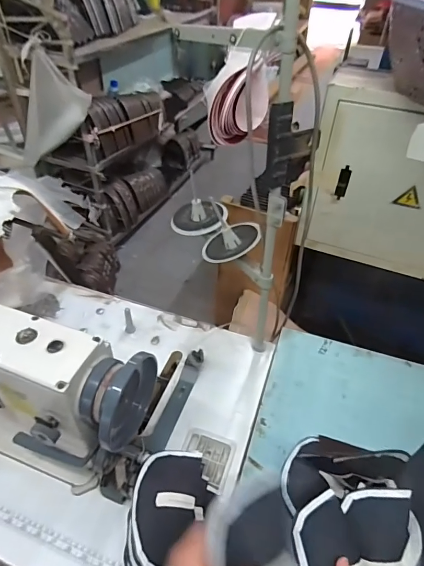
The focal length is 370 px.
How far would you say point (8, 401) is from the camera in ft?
1.79

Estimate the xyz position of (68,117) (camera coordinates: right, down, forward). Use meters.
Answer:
(-0.567, -0.654, 1.472)

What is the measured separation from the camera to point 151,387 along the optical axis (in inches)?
23.12

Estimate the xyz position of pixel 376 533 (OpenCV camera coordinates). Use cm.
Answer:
(20.2, 30.7, 46.2)

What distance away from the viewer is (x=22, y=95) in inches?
60.45

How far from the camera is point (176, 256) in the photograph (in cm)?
200.3

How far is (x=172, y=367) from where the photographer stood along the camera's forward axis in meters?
0.78

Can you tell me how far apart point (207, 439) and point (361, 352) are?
0.38m

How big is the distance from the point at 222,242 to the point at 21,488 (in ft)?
1.76

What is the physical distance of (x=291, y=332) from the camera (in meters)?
0.84

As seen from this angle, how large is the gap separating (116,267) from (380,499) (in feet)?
5.67

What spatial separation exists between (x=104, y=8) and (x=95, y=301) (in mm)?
1422

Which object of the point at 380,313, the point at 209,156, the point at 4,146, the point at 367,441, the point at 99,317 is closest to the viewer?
the point at 367,441

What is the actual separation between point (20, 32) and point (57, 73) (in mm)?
225

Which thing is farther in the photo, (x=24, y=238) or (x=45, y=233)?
(x=24, y=238)

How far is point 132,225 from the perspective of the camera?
208.0cm

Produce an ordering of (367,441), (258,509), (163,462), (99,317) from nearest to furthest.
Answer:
(258,509)
(163,462)
(367,441)
(99,317)

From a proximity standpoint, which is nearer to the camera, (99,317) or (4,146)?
(99,317)

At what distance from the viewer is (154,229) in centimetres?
204.2

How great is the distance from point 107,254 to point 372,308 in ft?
4.16

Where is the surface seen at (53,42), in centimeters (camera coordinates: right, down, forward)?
(-57.7, -87.4, 134.8)

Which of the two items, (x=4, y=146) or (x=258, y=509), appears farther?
(x=4, y=146)

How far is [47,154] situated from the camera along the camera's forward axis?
1.61 meters
